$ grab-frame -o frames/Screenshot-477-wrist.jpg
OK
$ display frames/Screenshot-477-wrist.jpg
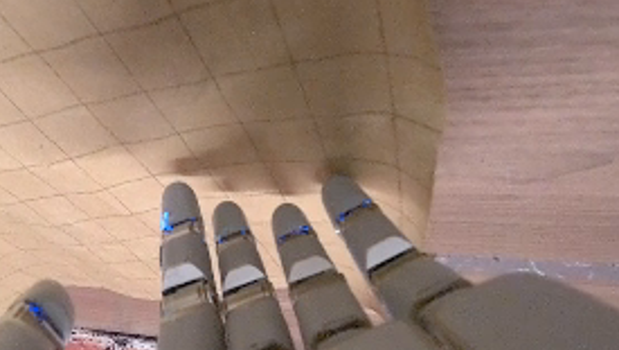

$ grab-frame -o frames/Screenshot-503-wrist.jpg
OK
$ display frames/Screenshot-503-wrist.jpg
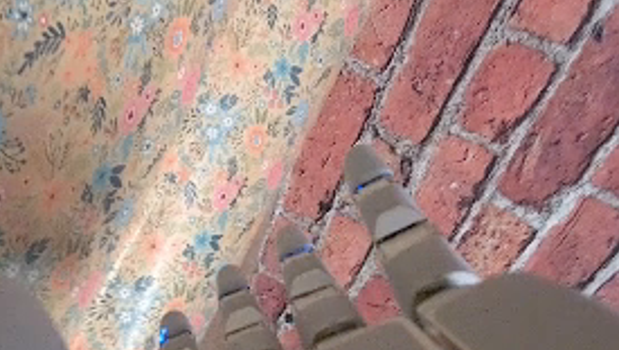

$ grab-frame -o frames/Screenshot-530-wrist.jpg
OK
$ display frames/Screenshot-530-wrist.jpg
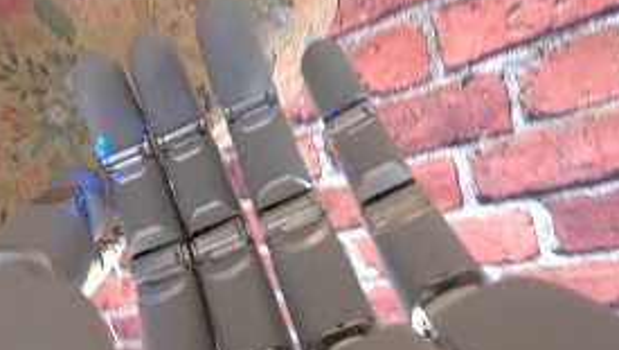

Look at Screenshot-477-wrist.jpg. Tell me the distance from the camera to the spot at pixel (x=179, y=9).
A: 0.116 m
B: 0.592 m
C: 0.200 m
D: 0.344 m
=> A: 0.116 m
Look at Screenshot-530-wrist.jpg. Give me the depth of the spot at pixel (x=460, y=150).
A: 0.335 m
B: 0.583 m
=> B: 0.583 m
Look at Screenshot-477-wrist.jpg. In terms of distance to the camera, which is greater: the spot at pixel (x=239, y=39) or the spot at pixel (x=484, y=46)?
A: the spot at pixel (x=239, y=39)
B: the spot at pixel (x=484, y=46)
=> B: the spot at pixel (x=484, y=46)
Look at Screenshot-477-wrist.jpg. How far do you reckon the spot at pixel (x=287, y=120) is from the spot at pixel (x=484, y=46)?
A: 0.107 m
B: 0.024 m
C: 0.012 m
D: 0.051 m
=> D: 0.051 m
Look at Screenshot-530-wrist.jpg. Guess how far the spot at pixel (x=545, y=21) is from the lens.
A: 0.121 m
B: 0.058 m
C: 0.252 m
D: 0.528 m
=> D: 0.528 m
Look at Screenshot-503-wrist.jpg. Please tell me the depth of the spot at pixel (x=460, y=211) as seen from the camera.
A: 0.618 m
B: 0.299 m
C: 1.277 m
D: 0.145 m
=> A: 0.618 m
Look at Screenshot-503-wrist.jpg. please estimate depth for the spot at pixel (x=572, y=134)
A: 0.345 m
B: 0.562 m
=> B: 0.562 m
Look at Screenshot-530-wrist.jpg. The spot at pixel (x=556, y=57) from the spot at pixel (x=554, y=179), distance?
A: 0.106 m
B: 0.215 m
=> A: 0.106 m
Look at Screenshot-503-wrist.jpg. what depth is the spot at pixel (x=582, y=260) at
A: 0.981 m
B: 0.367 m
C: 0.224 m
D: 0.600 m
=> D: 0.600 m
